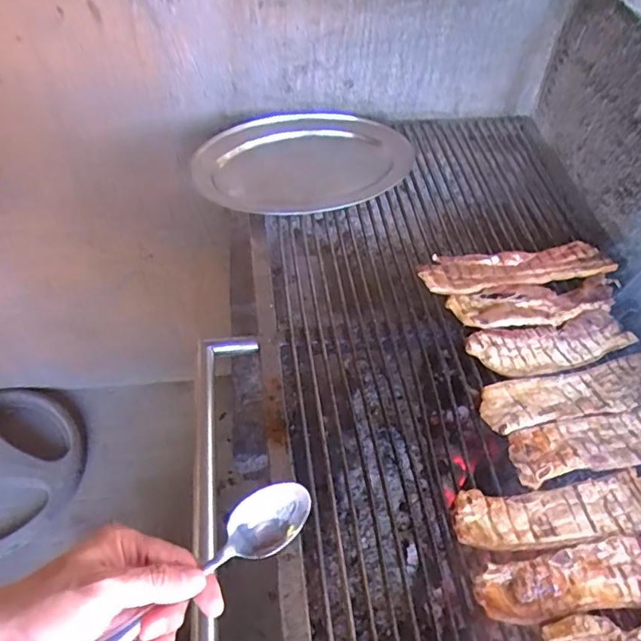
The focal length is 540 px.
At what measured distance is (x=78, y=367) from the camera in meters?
1.494

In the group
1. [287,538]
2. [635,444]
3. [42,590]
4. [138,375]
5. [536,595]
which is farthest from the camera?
[138,375]

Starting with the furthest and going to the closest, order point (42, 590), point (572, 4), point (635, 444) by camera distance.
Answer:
point (572, 4) > point (635, 444) > point (42, 590)

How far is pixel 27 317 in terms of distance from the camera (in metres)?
1.351

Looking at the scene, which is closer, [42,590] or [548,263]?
[42,590]

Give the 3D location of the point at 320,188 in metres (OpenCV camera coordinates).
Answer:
(0.000, -0.212, 0.861)

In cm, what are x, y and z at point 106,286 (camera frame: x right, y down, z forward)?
(-53.9, -8.6, 135.9)

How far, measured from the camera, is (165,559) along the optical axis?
0.369m

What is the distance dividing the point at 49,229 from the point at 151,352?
1.452 feet

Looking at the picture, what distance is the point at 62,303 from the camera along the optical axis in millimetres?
1362

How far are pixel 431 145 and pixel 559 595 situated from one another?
2.667 feet

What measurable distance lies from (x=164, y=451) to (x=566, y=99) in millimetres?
1342

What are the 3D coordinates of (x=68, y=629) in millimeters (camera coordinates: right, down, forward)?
(-152, 186, 322)

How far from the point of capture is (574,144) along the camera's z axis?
96.5 centimetres

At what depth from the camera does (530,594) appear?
1.675ft

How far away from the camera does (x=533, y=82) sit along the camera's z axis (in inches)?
40.90

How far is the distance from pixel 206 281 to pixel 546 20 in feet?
3.043

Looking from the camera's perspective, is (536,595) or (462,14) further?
(462,14)

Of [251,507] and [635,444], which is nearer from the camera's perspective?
[251,507]

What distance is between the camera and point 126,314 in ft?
4.652

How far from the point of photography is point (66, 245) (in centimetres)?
125.4

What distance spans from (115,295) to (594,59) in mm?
1157

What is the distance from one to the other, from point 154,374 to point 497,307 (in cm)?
114.2
